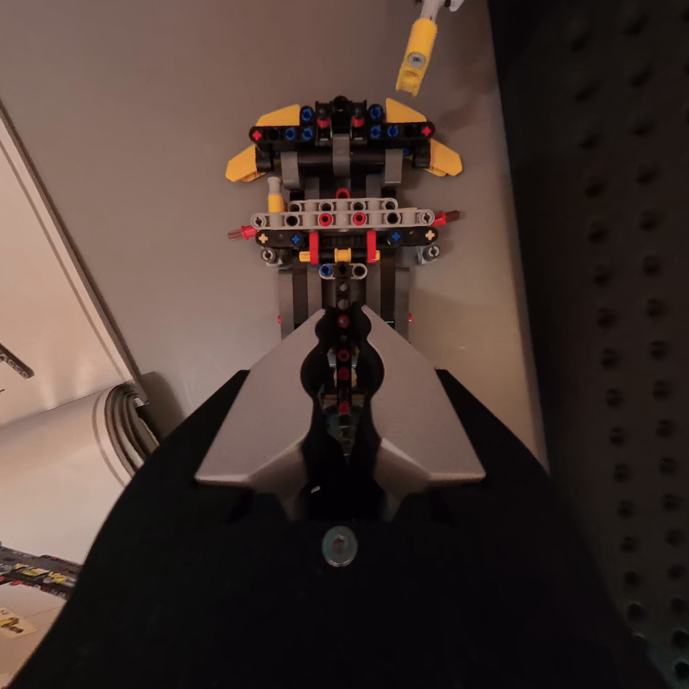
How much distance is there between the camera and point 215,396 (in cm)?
8.6

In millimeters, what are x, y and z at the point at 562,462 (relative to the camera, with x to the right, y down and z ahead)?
(126, 68, 167)

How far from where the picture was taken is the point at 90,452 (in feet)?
0.491

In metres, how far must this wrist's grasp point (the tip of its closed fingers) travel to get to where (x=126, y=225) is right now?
0.138

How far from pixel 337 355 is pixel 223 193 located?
0.378ft

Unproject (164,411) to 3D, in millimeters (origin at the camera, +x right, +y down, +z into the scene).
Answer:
(-113, 42, 182)

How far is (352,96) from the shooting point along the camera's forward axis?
15.6 cm

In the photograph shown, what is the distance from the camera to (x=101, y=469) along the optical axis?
152 mm

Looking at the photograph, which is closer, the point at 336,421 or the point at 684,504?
the point at 336,421

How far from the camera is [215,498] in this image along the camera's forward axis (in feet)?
0.199

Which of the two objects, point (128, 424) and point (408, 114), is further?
point (128, 424)

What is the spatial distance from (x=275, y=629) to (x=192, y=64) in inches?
9.23

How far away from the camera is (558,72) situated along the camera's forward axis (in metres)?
0.134

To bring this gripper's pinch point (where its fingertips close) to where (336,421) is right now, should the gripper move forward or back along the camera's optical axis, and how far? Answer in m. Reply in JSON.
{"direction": "back", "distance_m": 0.018}

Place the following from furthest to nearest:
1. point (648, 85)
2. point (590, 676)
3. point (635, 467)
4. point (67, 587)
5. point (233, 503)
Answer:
point (67, 587) > point (635, 467) > point (648, 85) > point (233, 503) > point (590, 676)

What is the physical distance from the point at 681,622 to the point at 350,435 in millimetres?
226

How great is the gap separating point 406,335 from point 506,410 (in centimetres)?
8.0

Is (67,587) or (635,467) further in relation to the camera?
(67,587)

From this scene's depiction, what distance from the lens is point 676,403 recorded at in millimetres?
151

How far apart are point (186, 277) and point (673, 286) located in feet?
0.849

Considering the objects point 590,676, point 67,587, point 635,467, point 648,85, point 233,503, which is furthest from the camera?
point 67,587

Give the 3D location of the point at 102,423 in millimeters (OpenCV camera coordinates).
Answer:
(-126, 41, 150)

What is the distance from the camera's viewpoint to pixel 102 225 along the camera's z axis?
168 mm

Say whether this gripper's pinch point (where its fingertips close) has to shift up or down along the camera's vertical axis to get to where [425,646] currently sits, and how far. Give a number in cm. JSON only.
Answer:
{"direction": "down", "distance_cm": 5.6}

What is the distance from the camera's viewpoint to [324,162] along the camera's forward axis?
135mm

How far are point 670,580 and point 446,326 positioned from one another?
0.626 ft

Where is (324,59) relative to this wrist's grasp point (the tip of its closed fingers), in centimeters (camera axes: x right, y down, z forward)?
(-1.1, -13.7, 0.1)
